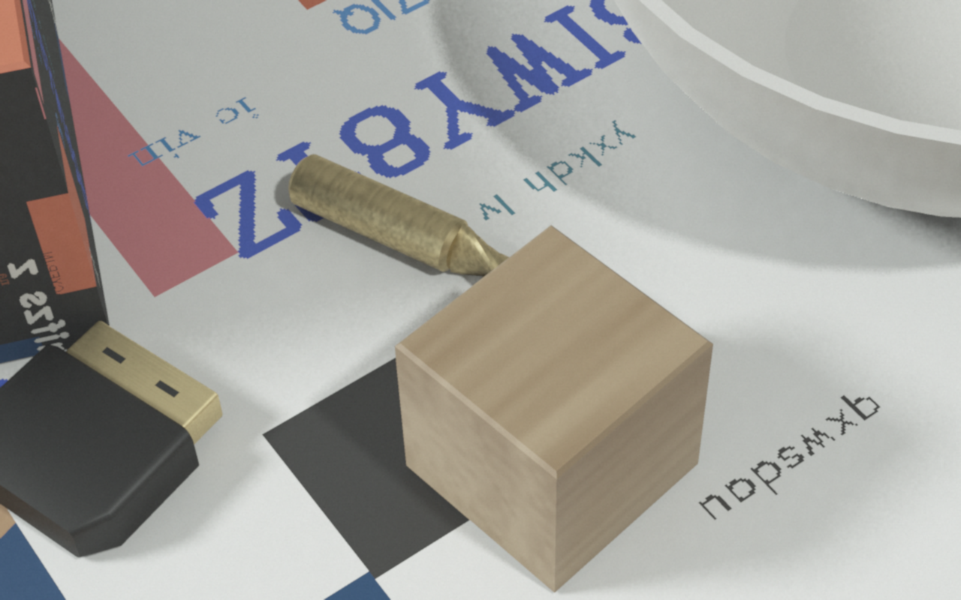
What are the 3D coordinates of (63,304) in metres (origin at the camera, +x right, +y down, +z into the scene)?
(-0.073, 0.001, 0.317)

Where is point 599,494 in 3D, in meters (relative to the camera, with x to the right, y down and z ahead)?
(0.019, 0.030, 0.283)

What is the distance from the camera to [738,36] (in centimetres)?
36.6

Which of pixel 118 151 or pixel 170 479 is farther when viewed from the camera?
pixel 118 151

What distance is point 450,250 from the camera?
0.331m

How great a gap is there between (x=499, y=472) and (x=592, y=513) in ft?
0.055

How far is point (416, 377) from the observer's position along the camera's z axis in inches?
11.19

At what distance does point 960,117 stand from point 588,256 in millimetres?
101

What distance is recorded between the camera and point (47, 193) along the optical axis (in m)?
0.296

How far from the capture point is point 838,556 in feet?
0.976

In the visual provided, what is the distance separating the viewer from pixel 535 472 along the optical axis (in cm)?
27.1

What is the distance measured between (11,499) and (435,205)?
0.098 m

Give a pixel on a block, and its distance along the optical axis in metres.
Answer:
(552, 404), 0.275 metres

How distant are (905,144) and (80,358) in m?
0.143

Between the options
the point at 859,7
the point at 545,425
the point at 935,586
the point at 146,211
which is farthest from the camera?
the point at 859,7

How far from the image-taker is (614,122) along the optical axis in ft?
1.180

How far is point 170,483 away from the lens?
30.4cm

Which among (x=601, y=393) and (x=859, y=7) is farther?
(x=859, y=7)
